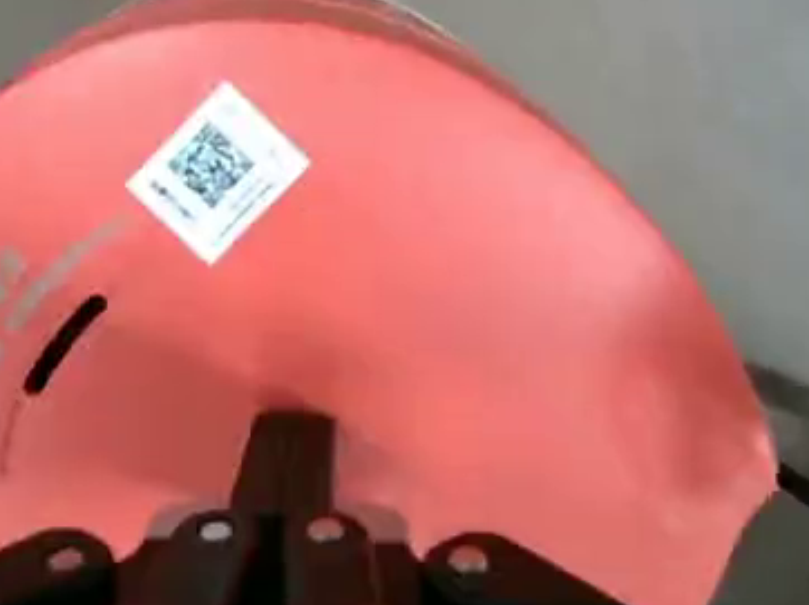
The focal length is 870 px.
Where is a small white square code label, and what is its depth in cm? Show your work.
Position in the image: (217, 168)
Endpoints: (168, 226), (268, 121)
Apparent size = √((268 - 168)² + (226 - 121)²) = 145 px
Real size ≈ 2.5 cm
Depth = focal length · real size / apparent size = 870 · 2.5 / 145 = 15.0 cm
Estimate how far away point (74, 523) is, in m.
0.159
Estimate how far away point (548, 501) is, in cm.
15.9
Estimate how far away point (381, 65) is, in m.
0.142
